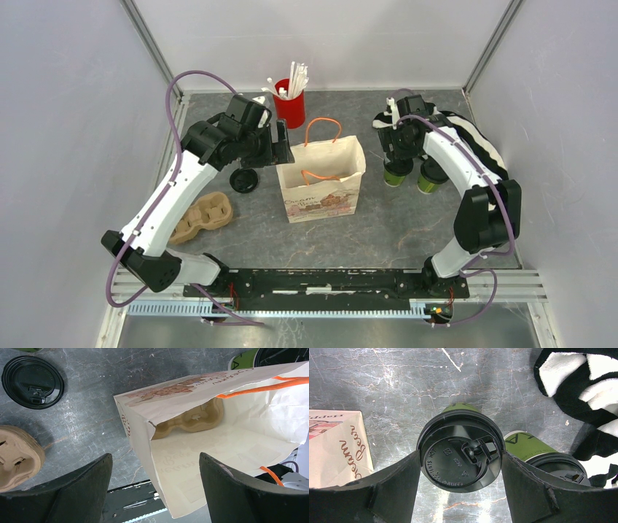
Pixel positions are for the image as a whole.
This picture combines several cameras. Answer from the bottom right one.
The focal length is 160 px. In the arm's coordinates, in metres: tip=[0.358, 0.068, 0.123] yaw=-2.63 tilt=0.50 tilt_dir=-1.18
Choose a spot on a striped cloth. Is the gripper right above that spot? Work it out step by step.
Striped cloth: pixel (578, 373)
Spot straight below the gripper: (460, 453)
Offset right in the picture ≈ 0.162 m
Offset up in the picture ≈ 0.070 m
Picture right, in the arm's axes = (cos(yaw), sin(yaw)) = (cos(-2.63), sin(-2.63)) = (-0.872, -0.490)
Picture up, in the arm's axes = (-sin(yaw), cos(yaw)) = (0.490, -0.872)
Move = offset right · picture right + offset up · picture up = 0.162 · (-0.872, -0.490) + 0.070 · (0.490, -0.872) = (-0.107, -0.140) m
New position = tip + move = (0.358, 0.068) + (-0.107, -0.140) = (0.251, -0.072) m
Length of the move = √((-0.107)² + (-0.140)²) = 0.176 m
Lined up (within 0.02 m)? 0.176 ≥ 0.02, so no
